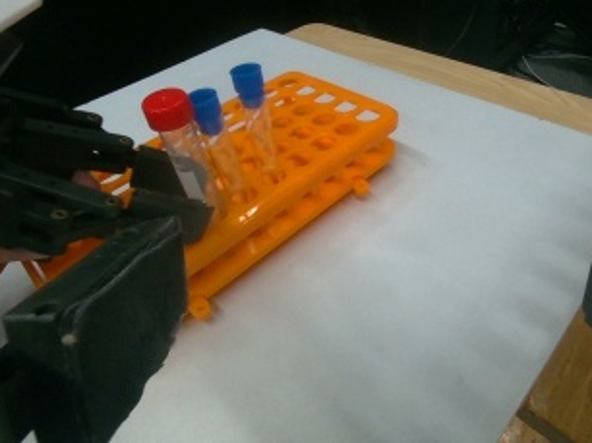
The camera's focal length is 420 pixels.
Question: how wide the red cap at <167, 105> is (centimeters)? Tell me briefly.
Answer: My estimate is 2.0 centimeters.

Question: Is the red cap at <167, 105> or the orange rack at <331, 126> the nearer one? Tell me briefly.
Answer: The red cap, it seems.

